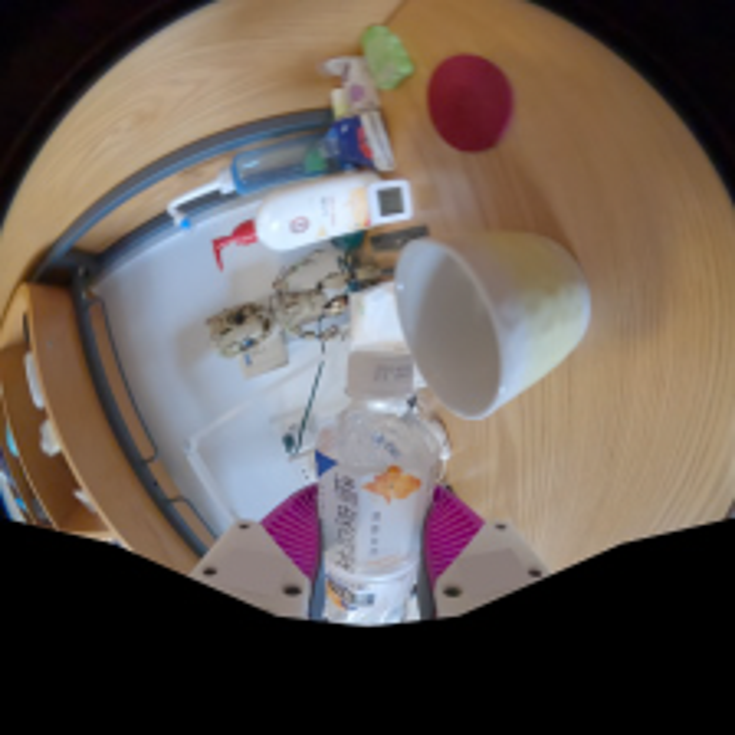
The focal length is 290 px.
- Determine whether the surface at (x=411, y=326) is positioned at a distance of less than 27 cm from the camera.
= Yes.
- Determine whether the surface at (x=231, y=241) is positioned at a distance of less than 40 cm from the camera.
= Yes.
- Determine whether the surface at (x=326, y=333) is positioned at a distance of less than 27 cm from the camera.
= No.
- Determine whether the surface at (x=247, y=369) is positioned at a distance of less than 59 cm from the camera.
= Yes.
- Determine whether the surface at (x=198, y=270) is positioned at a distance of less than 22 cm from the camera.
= No.
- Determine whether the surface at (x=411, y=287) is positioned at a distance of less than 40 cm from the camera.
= Yes.
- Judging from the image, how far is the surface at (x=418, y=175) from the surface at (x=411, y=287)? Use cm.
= 13.9
